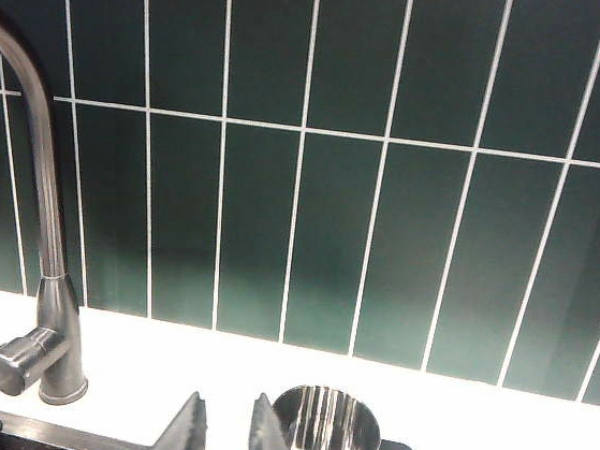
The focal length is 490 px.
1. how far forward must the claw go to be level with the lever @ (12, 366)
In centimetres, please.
22.9 cm along the approach axis.
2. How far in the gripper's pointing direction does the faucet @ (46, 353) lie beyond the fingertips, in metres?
0.260 m in the pointing direction.
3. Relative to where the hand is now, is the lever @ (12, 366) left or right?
Left, judging by the image.
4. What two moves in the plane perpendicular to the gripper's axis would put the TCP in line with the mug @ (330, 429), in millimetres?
In the gripper frame, pointing the fingers straight at the mug @ (330, 429) calls for a shift of 47 mm right and 269 mm down.
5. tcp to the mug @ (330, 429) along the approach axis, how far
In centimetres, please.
Around 18.9 cm forward.
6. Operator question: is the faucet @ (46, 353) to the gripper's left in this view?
yes
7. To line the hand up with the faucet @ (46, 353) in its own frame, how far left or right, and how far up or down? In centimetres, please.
It's 21.3 cm left and 26.5 cm down in the gripper's frame.
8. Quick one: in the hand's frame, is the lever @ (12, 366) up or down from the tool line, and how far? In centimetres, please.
The gripper's vertical error to the lever @ (12, 366), expressed in its own frame, is 24.8 cm down.
